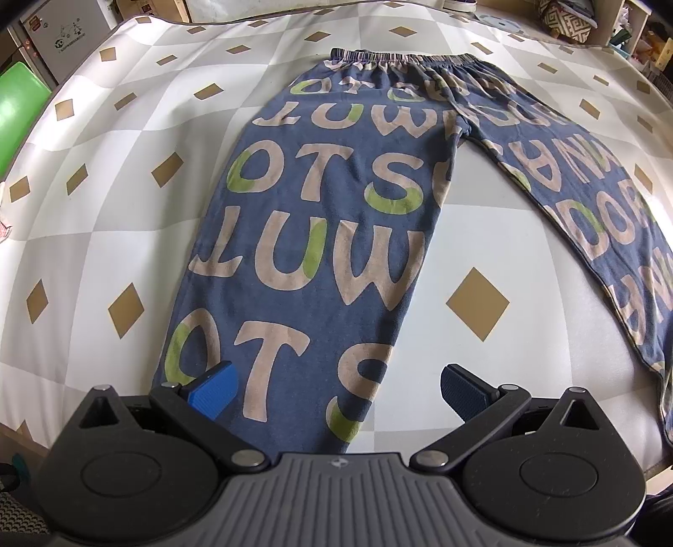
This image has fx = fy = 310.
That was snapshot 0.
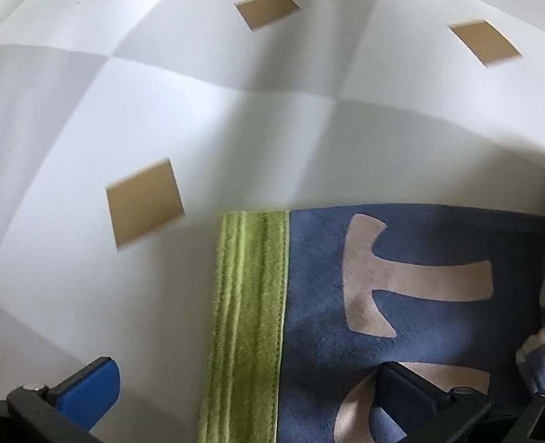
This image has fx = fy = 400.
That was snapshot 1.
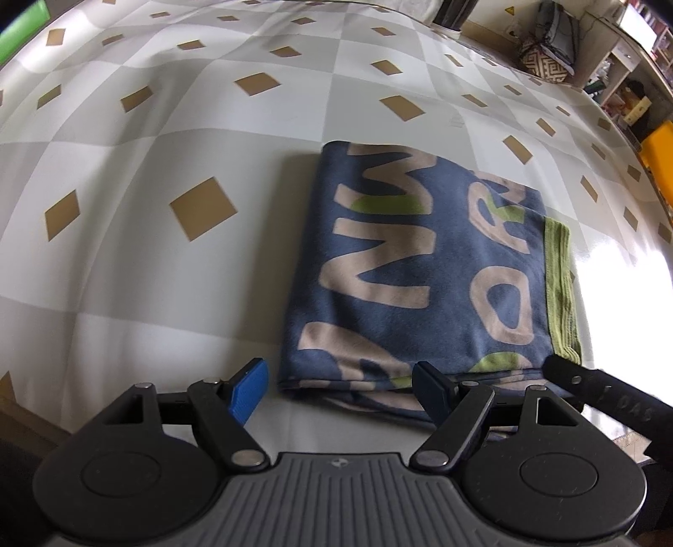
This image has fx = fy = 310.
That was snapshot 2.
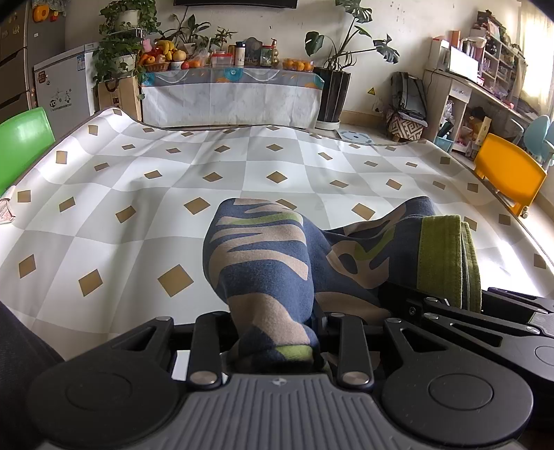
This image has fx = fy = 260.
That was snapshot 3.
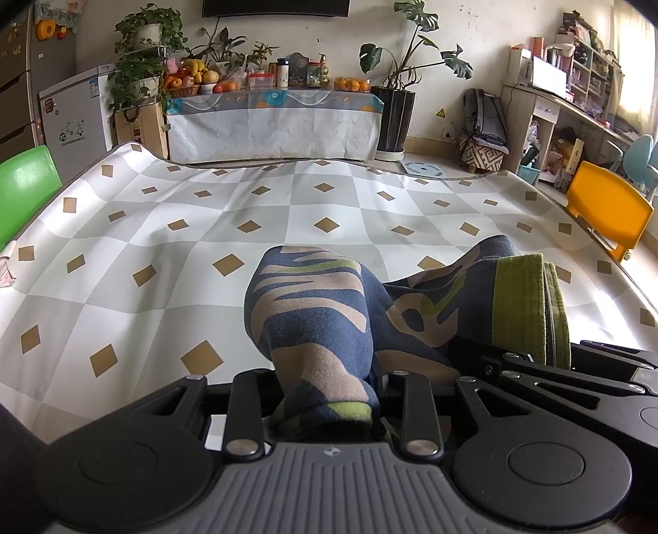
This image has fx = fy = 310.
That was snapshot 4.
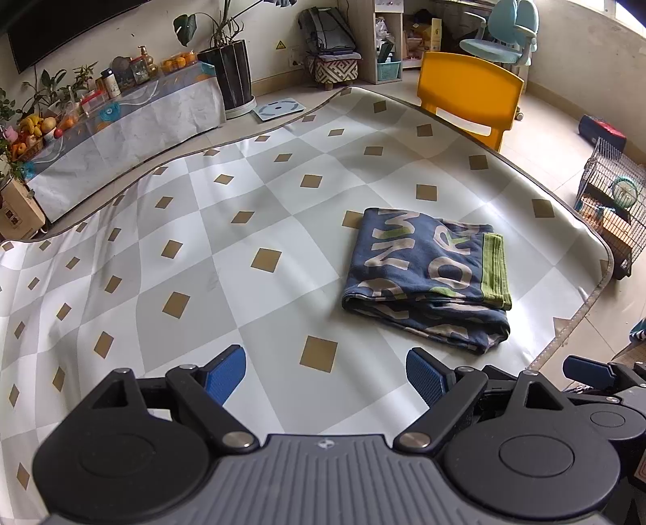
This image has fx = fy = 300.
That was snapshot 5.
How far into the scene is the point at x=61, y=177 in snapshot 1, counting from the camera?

about 22.4 centimetres

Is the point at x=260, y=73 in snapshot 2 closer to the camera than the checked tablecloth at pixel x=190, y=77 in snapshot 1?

no

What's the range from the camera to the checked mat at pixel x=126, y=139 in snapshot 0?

about 35.2 centimetres

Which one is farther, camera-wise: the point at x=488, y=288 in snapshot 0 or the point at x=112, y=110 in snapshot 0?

the point at x=112, y=110 in snapshot 0

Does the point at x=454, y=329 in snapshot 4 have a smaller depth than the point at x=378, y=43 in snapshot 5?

yes

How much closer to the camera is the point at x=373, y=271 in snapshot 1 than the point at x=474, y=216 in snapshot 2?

6.3 centimetres

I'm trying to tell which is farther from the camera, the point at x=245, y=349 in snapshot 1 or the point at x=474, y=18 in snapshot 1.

the point at x=474, y=18 in snapshot 1

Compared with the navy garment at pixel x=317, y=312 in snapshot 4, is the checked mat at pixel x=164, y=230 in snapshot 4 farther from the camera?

yes

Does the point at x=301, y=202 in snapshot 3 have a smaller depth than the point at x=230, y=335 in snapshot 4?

no

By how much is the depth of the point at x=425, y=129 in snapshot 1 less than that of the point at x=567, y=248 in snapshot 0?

4.6 centimetres

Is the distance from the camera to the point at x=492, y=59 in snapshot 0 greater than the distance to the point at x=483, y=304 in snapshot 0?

yes

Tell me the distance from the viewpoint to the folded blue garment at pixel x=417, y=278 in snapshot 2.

about 19.6 centimetres

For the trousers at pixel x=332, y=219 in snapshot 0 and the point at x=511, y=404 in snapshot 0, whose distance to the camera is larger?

the trousers at pixel x=332, y=219 in snapshot 0

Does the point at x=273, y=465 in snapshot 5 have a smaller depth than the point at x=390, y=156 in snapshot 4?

yes

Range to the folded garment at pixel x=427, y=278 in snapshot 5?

about 42.0 centimetres

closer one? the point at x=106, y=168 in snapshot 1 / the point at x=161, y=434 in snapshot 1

the point at x=161, y=434 in snapshot 1

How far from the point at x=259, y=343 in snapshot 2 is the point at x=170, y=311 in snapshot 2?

about 6.4 centimetres

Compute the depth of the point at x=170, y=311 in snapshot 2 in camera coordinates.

about 18.3 centimetres

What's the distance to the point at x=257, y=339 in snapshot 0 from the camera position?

about 22.7 centimetres

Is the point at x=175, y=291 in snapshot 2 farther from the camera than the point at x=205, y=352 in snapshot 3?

yes

